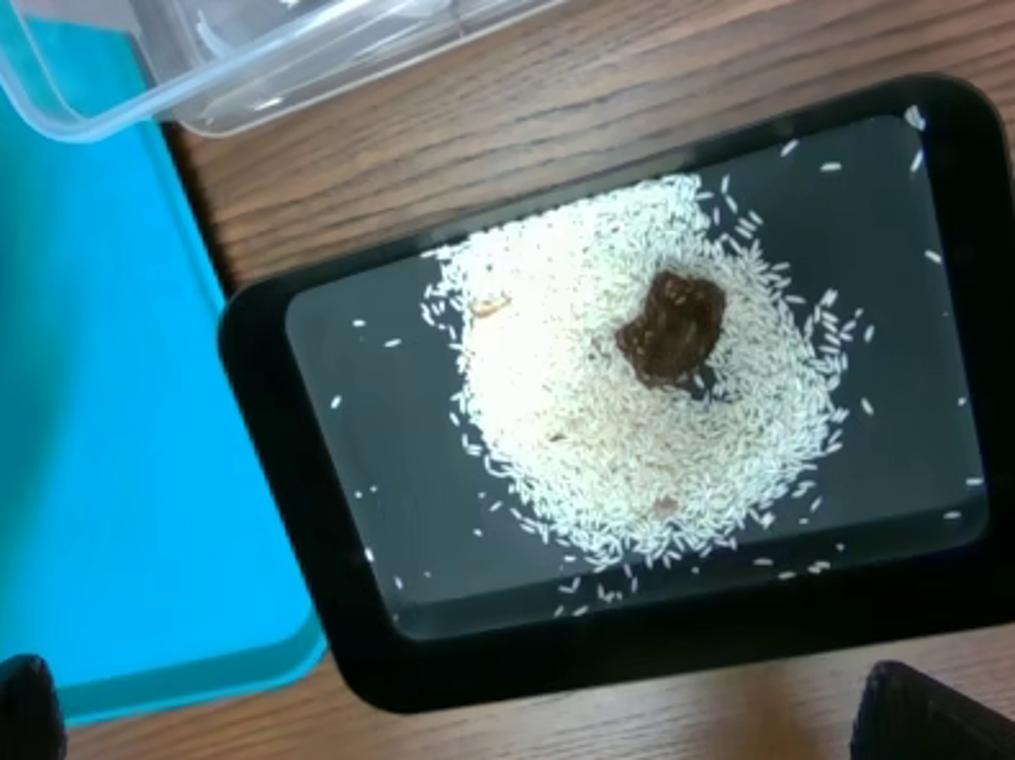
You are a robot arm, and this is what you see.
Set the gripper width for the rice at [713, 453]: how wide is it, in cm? Around 12.9 cm, I'd say.
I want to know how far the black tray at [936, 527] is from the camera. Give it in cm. The camera is 31.7 cm from the black tray at [936, 527].
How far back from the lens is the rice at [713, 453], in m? Approximately 0.324 m.
